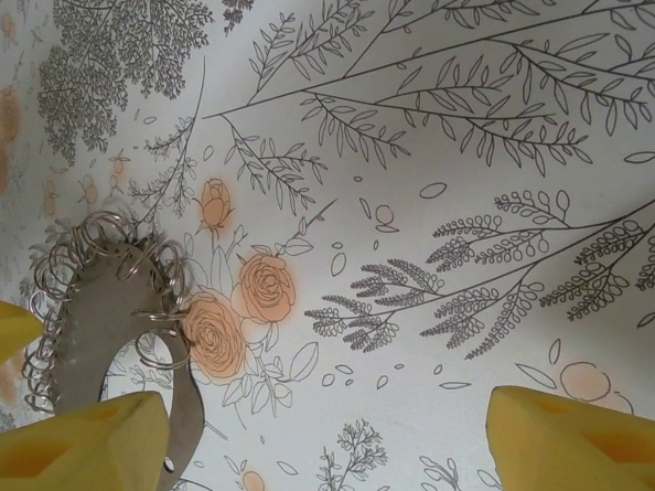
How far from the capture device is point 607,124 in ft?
0.316

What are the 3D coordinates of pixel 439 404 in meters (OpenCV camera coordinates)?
(0.034, 0.048, 0.129)

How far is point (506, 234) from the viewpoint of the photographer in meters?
0.111

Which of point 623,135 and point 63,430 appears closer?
point 63,430

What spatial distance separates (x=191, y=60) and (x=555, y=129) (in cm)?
13.2

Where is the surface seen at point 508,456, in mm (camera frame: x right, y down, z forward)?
(36, 42, 85)

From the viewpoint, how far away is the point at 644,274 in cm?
9.7

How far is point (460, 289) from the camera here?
12.1 centimetres

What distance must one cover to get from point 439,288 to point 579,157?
4.8 cm

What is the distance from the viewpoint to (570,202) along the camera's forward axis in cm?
10.3

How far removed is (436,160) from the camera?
0.119m

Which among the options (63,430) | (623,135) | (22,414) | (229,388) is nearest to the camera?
(63,430)

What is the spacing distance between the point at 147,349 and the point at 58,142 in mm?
123

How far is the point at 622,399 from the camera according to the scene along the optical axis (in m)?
0.103

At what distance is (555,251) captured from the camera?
10.6 cm

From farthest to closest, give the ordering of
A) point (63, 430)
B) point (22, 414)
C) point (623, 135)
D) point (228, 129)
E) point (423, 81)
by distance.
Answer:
point (22, 414)
point (228, 129)
point (423, 81)
point (623, 135)
point (63, 430)

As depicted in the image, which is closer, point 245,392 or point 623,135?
point 623,135

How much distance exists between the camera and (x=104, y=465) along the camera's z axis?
6.7 centimetres

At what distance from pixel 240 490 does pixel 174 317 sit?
0.267 feet

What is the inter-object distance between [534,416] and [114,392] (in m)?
0.229

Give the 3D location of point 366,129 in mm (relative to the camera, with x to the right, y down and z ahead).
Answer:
(12, -35, 129)

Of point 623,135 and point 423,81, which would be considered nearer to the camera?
point 623,135

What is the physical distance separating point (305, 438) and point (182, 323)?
0.246 ft
